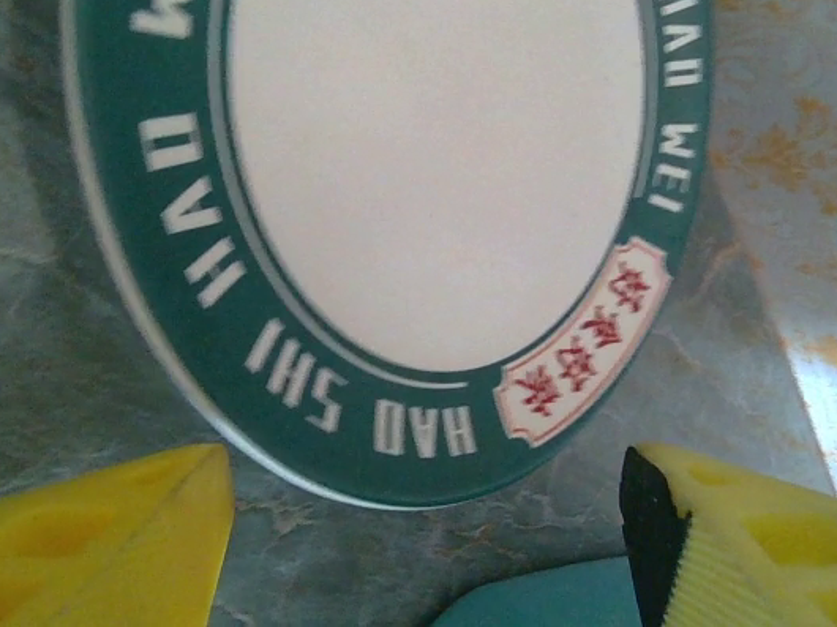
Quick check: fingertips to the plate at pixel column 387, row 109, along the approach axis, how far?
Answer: 59 mm
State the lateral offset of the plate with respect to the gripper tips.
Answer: left 8 mm
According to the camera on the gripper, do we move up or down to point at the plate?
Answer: up
